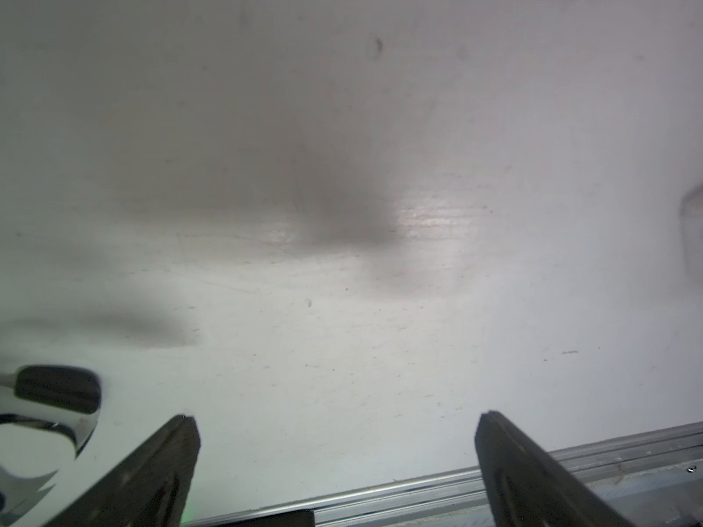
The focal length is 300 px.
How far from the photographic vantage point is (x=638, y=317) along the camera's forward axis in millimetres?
156

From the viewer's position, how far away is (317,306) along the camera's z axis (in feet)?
0.367

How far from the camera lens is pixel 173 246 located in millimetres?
88

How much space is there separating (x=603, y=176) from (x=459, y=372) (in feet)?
0.326

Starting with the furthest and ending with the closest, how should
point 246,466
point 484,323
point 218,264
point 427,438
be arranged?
point 427,438 → point 246,466 → point 484,323 → point 218,264

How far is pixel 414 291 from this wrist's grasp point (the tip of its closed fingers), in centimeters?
5.3

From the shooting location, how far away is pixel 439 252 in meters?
0.108

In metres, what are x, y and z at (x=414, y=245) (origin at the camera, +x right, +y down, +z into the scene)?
(0.022, -0.006, 0.104)

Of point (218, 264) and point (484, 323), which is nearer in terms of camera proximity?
point (218, 264)

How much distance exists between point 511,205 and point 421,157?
0.128 ft

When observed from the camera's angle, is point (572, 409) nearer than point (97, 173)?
No

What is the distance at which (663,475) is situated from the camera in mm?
314

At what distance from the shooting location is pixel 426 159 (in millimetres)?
88

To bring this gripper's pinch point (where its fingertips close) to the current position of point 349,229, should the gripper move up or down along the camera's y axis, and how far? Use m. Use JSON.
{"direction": "up", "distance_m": 0.060}

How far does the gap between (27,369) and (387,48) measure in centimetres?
15.3

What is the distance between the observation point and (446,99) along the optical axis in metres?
0.080

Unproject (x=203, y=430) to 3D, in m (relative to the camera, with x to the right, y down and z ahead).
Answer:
(-0.072, 0.075, 0.141)

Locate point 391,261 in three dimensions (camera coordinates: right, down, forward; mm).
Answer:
(14, -1, 107)

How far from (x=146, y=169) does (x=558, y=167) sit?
0.405 ft

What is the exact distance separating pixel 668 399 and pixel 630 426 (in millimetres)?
34

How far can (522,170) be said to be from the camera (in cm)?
9.6

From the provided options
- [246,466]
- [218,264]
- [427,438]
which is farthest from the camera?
[427,438]

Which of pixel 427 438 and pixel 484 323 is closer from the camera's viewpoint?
pixel 484 323

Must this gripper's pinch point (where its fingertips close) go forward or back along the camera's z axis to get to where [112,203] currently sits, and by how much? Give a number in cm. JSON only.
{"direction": "back", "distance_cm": 1.8}

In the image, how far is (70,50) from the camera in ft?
0.196

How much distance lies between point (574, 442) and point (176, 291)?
0.299 m

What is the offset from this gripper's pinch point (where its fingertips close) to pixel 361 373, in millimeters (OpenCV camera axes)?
(8, -1, 44)
